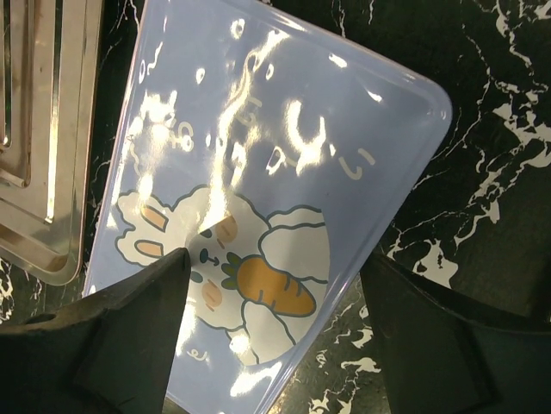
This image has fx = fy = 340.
**distance camera the tray at column 276, row 142
(Unit: centimetres)**
Approximately 12.3 centimetres.

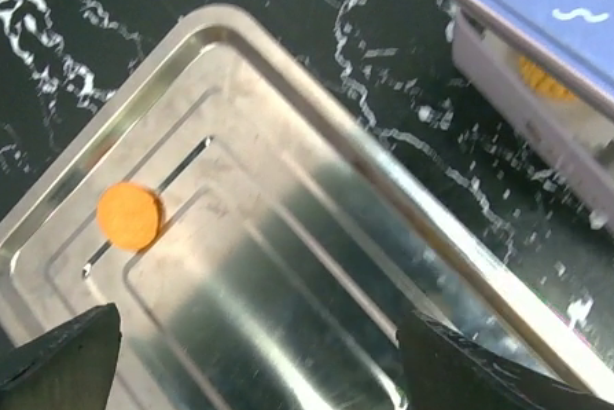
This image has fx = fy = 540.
**distance camera the round orange cookie at column 128, row 211
(Unit: centimetres)**
Approximately 34.2 centimetres.

